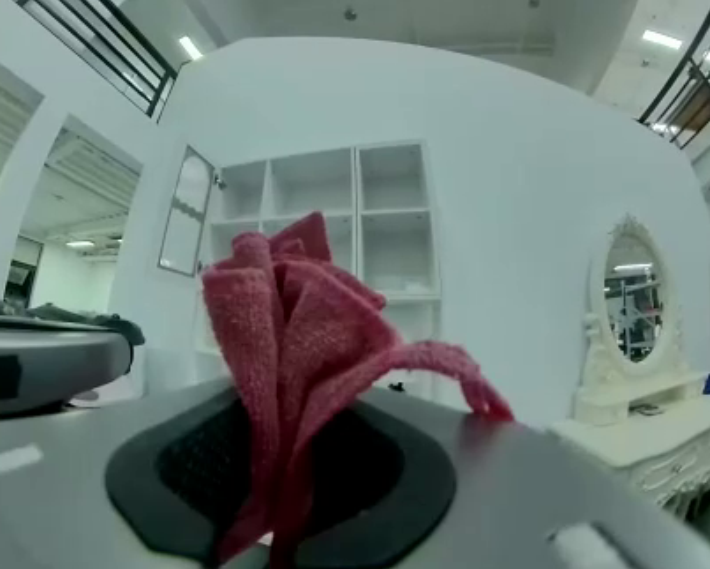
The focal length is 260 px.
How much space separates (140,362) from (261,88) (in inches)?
77.45

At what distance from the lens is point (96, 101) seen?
1087 millimetres

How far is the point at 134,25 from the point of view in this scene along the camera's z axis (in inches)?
50.61

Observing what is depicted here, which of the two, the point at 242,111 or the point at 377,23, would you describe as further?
the point at 377,23

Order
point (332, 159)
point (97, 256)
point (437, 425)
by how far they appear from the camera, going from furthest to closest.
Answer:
point (97, 256)
point (332, 159)
point (437, 425)

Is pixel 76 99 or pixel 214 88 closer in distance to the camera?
pixel 76 99

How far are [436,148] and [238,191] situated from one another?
42.16 inches

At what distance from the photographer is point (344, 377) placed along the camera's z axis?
82 mm

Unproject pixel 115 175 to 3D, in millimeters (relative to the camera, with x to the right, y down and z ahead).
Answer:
(-2621, -1169, 2033)

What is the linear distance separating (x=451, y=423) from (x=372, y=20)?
5141 mm

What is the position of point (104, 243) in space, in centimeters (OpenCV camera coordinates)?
(-459.8, -61.9, 355.5)

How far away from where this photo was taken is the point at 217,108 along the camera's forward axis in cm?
157.5

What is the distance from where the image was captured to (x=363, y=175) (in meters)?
1.239

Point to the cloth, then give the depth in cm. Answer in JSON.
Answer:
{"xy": [289, 328], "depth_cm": 8.8}

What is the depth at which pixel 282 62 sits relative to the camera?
5.127 ft

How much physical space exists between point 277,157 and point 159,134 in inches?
63.69

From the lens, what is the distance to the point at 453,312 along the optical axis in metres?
1.133

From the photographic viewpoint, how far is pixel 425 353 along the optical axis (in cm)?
8.0
